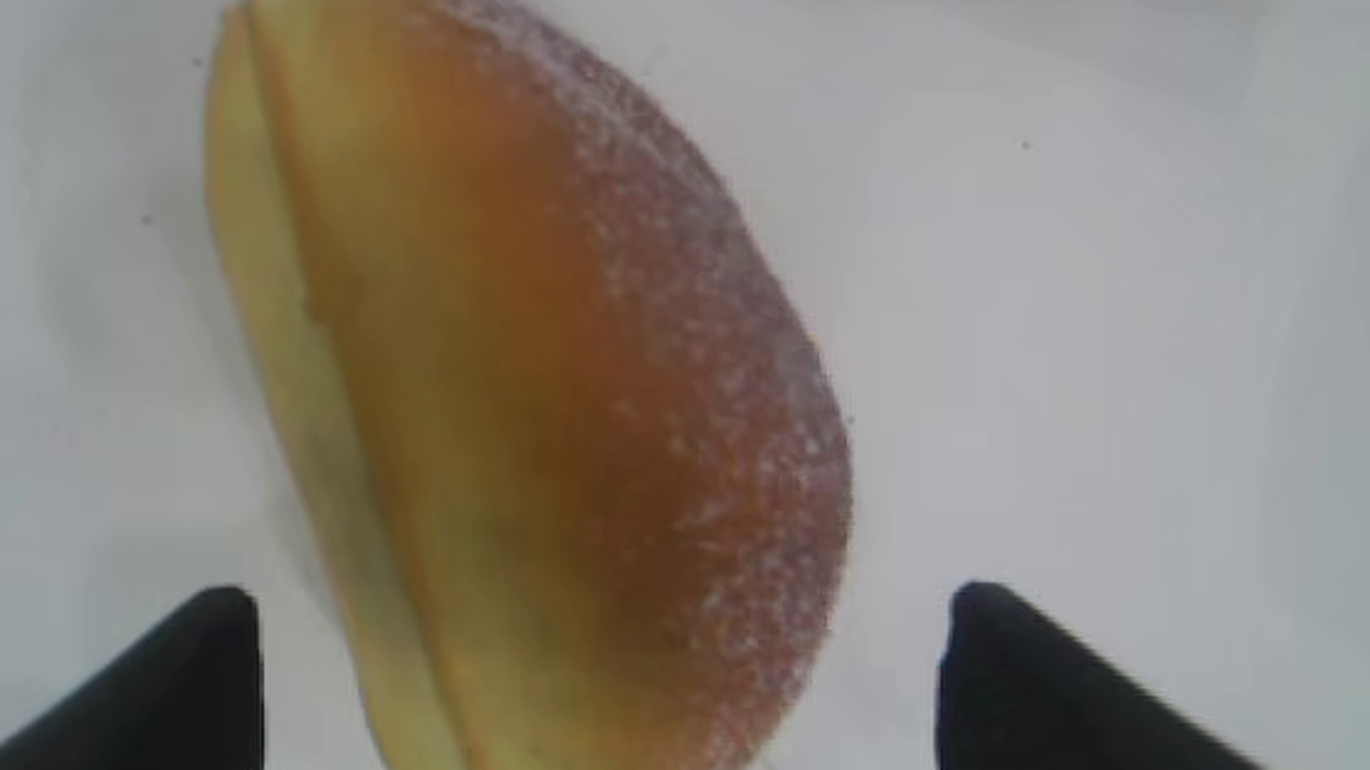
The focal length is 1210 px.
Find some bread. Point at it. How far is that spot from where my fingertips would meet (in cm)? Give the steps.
Where the fingertips would meet: at (603, 672), depth ~ 12.0 cm
Bread: at (549, 398), depth ~ 11.4 cm
Forward = object depth - fingertip depth = 11.4 - 12.0 = -0.6 cm
Right of the fingertips ~ -0.5 cm
Down from the fingertips ~ -2.7 cm
Distance = sqrt(forward**2 + right**2 + down**2) = sqrt((-0.6)**2 + (-0.5)**2 + (-2.7)**2) = 2.8 cm
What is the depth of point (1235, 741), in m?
0.24
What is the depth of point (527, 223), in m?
0.11
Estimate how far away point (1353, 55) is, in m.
0.21
